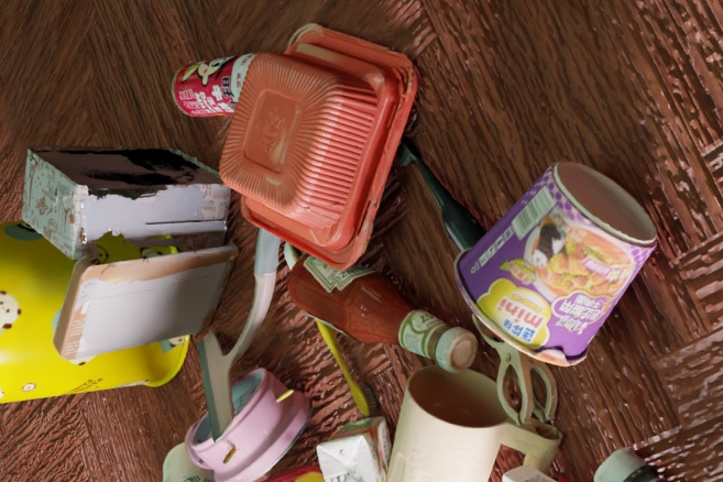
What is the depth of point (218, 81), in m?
0.934
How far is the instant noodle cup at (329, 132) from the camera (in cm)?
84.6
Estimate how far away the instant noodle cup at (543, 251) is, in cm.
66.6
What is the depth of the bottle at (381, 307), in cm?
83.7
